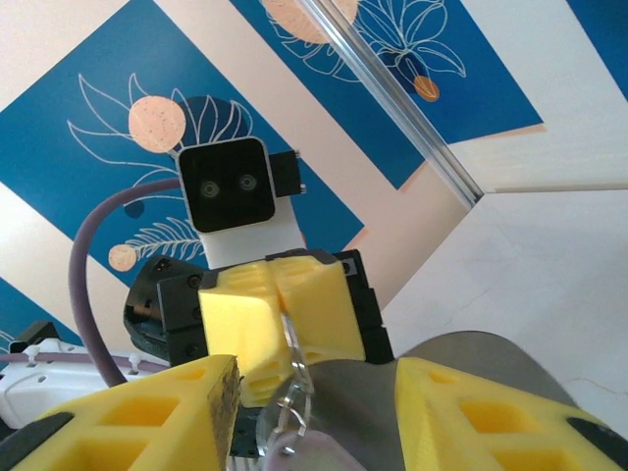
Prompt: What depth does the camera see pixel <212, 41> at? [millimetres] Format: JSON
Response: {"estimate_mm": 724}

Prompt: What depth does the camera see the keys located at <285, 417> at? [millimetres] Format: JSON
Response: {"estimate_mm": 98}

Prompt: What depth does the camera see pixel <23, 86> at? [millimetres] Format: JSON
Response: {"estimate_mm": 649}

